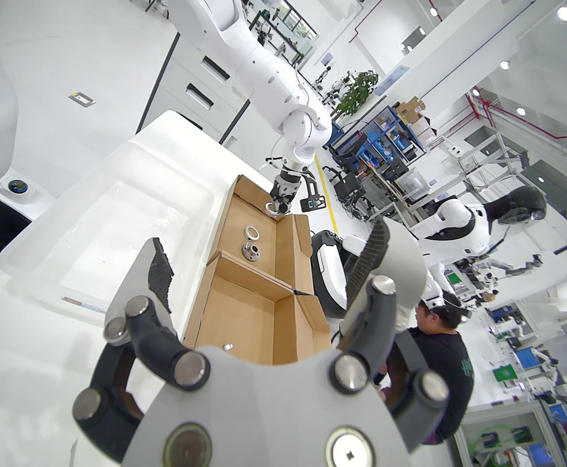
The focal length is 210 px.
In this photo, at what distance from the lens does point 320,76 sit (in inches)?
234.81

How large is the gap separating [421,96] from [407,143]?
3.309 feet

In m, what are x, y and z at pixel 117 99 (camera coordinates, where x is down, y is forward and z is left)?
(-1.000, 1.666, 1.244)

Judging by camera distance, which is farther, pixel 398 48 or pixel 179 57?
pixel 398 48

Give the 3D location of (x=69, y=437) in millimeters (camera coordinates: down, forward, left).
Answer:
(246, 216, 233)

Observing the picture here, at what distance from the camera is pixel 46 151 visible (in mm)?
1068

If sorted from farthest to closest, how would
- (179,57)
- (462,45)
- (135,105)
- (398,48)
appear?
1. (398,48)
2. (462,45)
3. (135,105)
4. (179,57)

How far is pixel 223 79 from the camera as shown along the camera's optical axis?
90.7cm

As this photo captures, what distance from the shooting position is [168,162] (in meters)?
0.597

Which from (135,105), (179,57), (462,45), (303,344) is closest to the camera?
(303,344)

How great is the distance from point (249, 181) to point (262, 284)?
336 millimetres

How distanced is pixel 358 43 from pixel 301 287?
7.499 m

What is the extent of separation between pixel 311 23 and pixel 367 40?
1597 millimetres

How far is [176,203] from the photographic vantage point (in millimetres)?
523

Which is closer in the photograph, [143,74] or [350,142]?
[143,74]

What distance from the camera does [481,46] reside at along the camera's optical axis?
11.868 ft

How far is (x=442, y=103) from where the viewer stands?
425.0 cm

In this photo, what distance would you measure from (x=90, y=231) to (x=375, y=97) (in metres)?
5.528

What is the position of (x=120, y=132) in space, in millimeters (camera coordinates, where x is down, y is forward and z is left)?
(-646, 1488, 1078)

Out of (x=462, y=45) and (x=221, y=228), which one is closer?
(x=221, y=228)

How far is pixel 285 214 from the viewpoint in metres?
0.774

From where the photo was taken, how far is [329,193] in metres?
3.978

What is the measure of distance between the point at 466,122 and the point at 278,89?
8227mm
